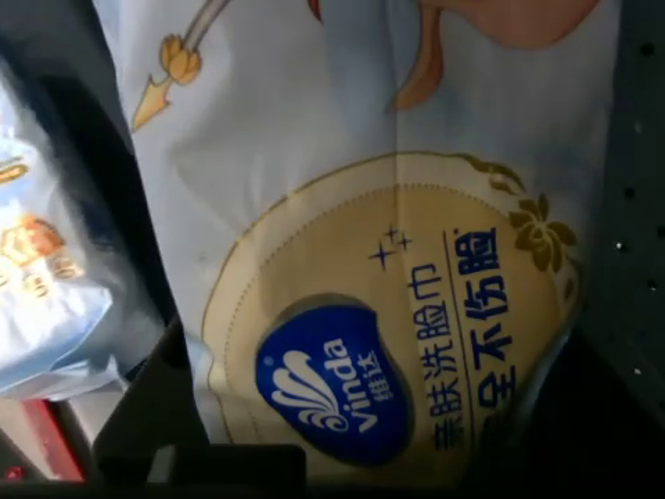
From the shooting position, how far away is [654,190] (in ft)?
0.700

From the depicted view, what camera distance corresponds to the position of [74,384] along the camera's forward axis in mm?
230

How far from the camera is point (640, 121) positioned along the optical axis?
20.4cm

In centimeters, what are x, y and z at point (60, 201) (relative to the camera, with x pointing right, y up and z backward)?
(-12.9, 2.3, -21.1)

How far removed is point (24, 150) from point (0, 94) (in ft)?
0.097

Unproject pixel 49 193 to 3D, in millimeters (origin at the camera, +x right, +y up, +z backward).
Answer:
(-133, 26, -209)

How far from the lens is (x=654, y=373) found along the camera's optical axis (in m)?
0.252

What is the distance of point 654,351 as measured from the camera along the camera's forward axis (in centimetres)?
24.7

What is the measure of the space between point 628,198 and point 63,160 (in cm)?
27.9

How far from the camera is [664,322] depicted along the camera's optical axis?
0.777ft

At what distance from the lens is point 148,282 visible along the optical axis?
0.272 metres

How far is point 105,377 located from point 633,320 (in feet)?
0.940

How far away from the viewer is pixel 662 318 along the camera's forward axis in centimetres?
23.7

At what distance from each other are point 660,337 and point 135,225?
1.007 feet

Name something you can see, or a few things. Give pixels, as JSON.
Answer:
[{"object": "tilted pack", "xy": [408, 277]}]
